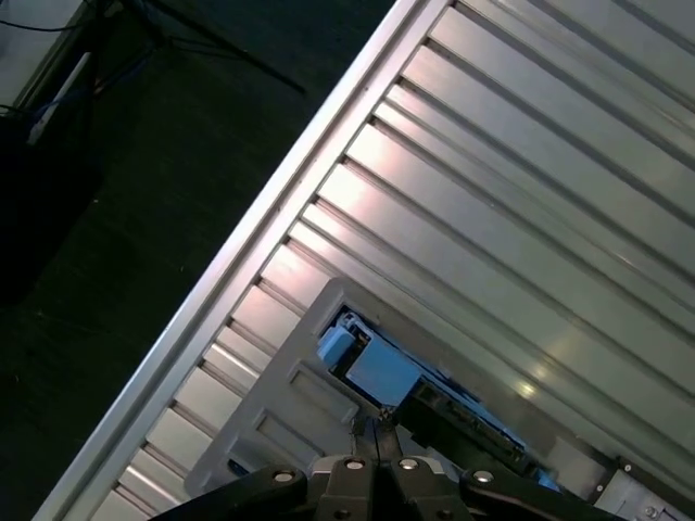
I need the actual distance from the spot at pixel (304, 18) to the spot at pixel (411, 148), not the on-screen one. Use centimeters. 105.3
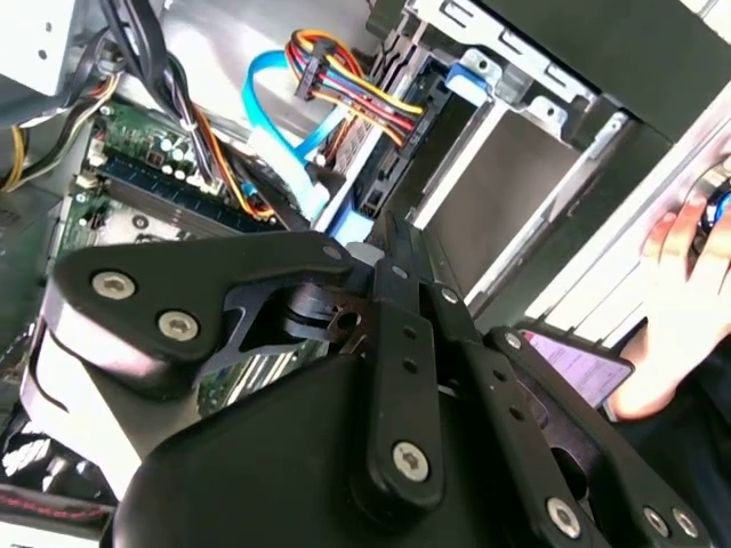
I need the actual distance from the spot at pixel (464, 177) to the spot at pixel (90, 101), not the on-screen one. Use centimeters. 26.0
